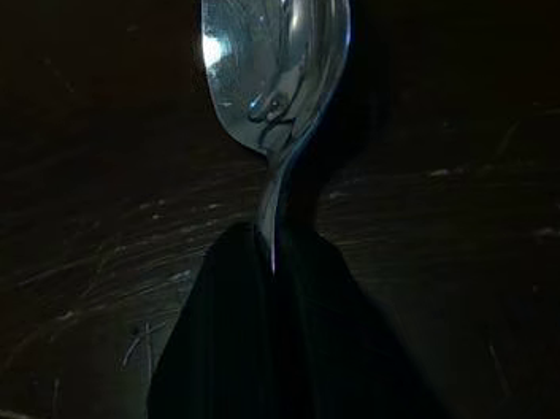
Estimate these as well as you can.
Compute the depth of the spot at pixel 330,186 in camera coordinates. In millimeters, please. 116
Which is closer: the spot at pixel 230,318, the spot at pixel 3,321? spot at pixel 230,318
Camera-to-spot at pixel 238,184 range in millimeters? 124
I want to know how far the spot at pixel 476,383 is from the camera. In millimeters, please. 100
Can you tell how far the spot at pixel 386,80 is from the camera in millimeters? 123
